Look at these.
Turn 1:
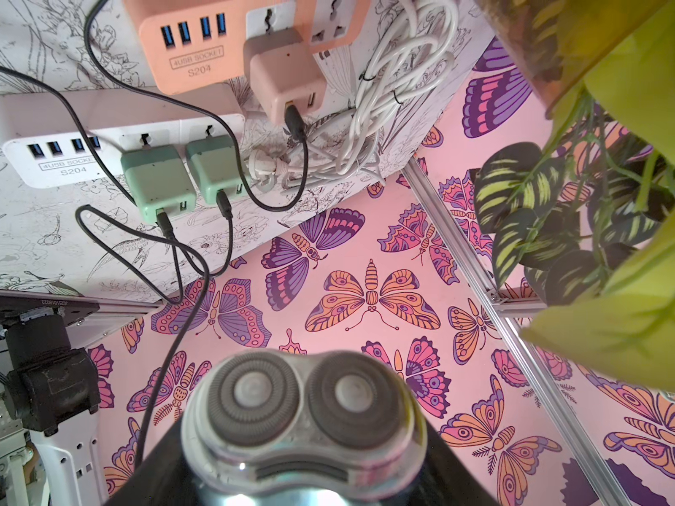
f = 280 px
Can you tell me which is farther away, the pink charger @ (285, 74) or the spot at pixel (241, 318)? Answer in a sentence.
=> Seen from the camera, of the pink charger @ (285, 74) and the spot at pixel (241, 318) the further one is the spot at pixel (241, 318).
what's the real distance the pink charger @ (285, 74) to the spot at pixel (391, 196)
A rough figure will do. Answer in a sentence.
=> The real-world distance between the pink charger @ (285, 74) and the spot at pixel (391, 196) is approximately 65 cm.
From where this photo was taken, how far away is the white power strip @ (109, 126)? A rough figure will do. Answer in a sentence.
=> The white power strip @ (109, 126) has a depth from the camera of 17 cm.
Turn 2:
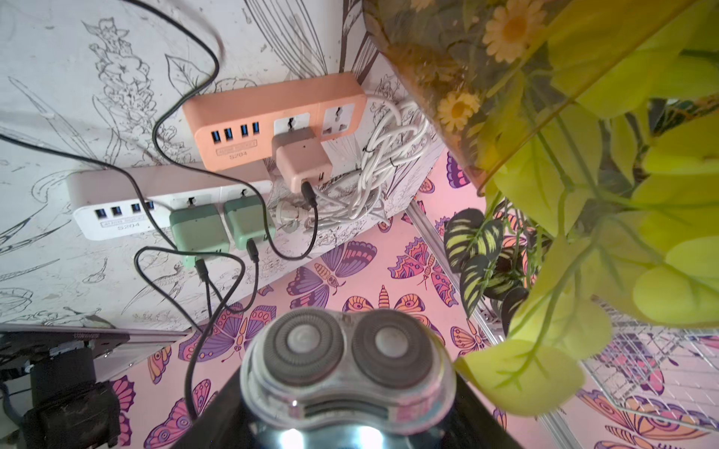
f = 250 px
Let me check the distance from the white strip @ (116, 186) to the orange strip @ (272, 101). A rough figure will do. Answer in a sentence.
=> In the real scene, the white strip @ (116, 186) and the orange strip @ (272, 101) are separated by 14 cm, point to point.
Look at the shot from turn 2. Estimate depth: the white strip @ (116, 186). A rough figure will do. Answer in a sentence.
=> By my estimate, the white strip @ (116, 186) is 20 cm from the camera.
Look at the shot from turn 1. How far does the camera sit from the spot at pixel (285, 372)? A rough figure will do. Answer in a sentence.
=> The distance between the lens and the spot at pixel (285, 372) is 7 cm.
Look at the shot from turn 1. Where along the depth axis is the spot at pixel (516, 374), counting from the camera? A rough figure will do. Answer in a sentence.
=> The scene depth at the spot at pixel (516, 374) is 73 cm.
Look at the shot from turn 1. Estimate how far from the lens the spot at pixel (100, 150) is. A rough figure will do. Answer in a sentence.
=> From the lens, the spot at pixel (100, 150) is about 18 cm away.
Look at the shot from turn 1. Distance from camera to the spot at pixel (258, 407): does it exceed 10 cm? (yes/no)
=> no
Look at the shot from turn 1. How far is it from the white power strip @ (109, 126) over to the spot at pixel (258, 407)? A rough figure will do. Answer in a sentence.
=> The segment joining the white power strip @ (109, 126) and the spot at pixel (258, 407) has a length of 20 cm.
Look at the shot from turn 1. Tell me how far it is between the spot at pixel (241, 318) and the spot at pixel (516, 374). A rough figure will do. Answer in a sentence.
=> The Euclidean distance from the spot at pixel (241, 318) to the spot at pixel (516, 374) measures 67 cm.
